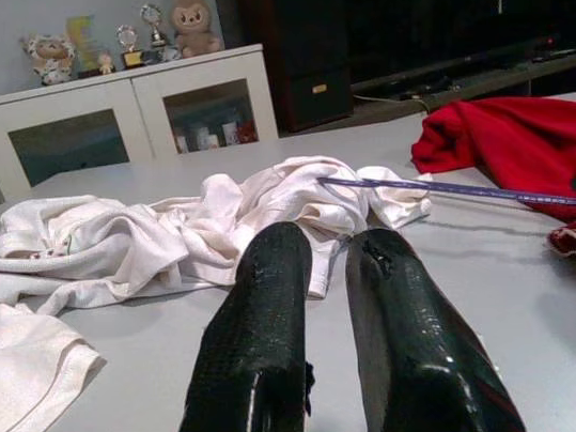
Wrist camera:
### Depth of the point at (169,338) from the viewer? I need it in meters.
Approx. 0.316 meters.

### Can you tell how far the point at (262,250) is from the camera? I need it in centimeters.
Approx. 8.4 centimeters.

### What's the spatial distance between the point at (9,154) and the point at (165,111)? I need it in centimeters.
Approx. 40.2 centimeters.

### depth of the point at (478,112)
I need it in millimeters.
Approx. 550 millimeters.

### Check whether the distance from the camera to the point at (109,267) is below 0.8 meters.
Yes.

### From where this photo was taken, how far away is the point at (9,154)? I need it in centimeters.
Approx. 107.0 centimeters.

